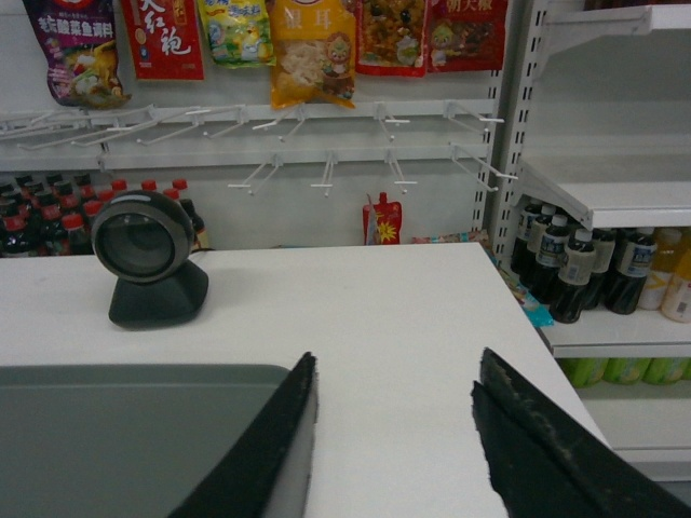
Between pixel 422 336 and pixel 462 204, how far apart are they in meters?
0.748

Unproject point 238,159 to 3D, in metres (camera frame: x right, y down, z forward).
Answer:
(-0.281, -0.257, 1.040)

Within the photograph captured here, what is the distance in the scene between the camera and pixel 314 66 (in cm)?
90.1

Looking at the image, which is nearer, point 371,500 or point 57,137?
point 371,500

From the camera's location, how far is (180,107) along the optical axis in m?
0.968

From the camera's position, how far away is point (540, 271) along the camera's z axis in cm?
99.4

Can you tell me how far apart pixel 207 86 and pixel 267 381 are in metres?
0.800

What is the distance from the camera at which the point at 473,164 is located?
1084 mm

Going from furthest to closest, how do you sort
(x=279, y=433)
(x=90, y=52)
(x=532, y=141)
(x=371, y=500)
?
(x=532, y=141) → (x=90, y=52) → (x=371, y=500) → (x=279, y=433)

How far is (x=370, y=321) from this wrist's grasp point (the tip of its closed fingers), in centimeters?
37.5

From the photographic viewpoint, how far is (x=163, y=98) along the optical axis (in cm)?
95.5

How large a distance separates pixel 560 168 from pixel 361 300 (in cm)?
68.7

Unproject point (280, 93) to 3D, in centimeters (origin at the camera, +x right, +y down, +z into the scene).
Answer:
(-16.4, -37.9, 94.7)

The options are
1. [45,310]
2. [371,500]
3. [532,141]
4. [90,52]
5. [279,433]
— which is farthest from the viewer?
[532,141]

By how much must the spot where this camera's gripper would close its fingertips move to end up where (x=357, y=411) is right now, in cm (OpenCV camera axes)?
(-0.7, 10.0, 26.2)

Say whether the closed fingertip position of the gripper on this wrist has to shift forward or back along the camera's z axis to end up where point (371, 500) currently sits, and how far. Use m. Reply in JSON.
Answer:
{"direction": "forward", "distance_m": 0.194}

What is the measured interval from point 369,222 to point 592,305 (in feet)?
1.809

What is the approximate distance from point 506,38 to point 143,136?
844 millimetres

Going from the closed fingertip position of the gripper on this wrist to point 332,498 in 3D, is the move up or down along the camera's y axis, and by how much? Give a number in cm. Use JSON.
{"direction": "down", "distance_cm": 13.8}

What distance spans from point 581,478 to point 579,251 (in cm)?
92.4

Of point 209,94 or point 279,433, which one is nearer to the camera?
point 279,433

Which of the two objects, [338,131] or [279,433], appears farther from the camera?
[338,131]

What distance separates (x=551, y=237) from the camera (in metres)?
0.956

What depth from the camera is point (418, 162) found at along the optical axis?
1072mm

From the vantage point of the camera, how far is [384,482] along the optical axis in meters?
0.306

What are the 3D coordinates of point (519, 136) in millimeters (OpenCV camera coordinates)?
(397, -313, 1044)

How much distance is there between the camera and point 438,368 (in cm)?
40.8
